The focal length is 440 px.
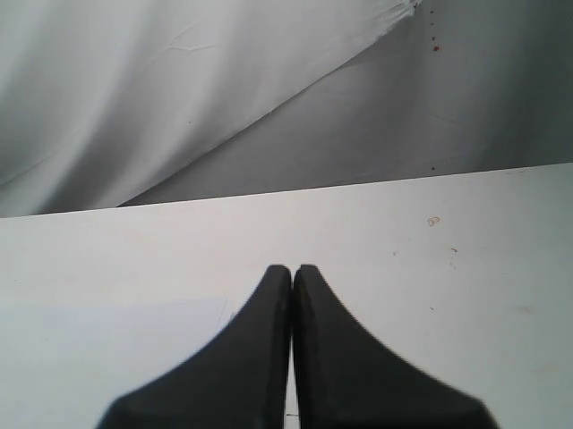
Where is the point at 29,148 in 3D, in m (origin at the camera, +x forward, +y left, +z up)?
(1.061, 0.612, 0.112)

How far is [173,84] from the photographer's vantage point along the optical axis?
0.951m

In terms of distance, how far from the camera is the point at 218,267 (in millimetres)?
552

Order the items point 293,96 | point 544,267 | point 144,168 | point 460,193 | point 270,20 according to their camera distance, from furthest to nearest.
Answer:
1. point 144,168
2. point 293,96
3. point 270,20
4. point 460,193
5. point 544,267

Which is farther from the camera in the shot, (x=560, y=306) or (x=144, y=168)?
(x=144, y=168)

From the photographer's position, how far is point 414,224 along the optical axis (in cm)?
55.5

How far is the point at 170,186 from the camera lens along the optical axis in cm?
109.2

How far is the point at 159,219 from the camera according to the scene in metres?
0.718

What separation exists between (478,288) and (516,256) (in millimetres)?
68

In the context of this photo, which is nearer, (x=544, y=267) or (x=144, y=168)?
(x=544, y=267)

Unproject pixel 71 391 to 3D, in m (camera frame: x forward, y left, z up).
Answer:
(0.401, 0.193, -0.176)

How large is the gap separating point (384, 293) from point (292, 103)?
0.586 metres

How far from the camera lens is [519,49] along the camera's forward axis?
826 mm

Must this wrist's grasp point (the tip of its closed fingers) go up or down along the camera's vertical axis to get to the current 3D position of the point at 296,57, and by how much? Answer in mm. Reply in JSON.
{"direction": "up", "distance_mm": 313}

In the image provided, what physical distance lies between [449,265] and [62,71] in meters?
0.882

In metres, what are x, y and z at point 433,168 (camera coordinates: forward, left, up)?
(0.969, -0.323, 0.060)

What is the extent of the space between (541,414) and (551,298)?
5.04 inches

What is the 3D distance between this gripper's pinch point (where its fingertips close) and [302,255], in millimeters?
424

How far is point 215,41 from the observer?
0.896 metres

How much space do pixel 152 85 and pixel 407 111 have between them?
1.787ft

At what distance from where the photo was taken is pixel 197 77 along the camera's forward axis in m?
0.937

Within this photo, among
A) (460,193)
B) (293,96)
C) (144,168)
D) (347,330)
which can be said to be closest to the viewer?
(347,330)

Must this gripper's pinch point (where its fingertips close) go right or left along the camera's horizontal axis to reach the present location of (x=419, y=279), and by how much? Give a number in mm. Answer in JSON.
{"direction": "right", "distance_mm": 136}

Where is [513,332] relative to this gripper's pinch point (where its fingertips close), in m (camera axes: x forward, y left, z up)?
(0.252, -0.188, -0.081)

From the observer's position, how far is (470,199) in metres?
0.584

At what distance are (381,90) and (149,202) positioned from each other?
626 millimetres

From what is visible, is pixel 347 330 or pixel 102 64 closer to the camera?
pixel 347 330
